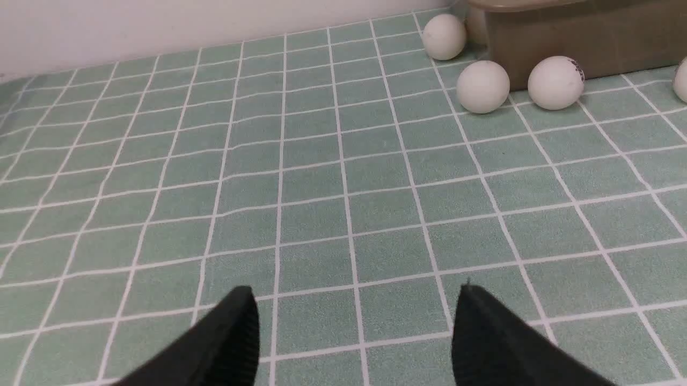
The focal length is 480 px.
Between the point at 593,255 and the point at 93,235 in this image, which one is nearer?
the point at 593,255

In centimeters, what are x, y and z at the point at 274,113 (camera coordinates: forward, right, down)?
(42.7, -6.3, -7.6)

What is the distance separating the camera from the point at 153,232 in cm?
33.4

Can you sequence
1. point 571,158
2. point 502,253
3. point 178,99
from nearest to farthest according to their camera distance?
point 502,253 → point 571,158 → point 178,99

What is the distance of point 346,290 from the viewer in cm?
27.8

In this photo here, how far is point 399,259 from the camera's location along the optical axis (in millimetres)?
290

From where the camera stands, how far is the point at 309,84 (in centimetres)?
45.5

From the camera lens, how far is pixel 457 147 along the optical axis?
1.180ft

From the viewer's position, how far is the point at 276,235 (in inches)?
12.49

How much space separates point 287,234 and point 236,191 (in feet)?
0.208

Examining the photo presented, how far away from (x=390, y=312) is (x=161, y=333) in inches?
5.06

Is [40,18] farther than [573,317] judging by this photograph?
Yes

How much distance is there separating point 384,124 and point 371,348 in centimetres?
20.0

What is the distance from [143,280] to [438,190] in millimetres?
199

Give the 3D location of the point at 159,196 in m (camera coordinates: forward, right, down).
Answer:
(0.362, -0.139, -0.002)

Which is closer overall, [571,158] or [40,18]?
[571,158]

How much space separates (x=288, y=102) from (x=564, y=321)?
0.953ft

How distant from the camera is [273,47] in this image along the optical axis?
0.522 meters

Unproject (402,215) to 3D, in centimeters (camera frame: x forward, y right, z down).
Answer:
(31.5, 3.7, 1.1)

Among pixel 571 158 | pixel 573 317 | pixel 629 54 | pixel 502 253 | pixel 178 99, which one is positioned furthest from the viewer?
pixel 178 99

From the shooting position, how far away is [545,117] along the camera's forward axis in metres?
0.372

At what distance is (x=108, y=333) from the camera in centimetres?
27.8

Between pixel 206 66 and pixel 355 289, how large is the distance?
1.104 feet
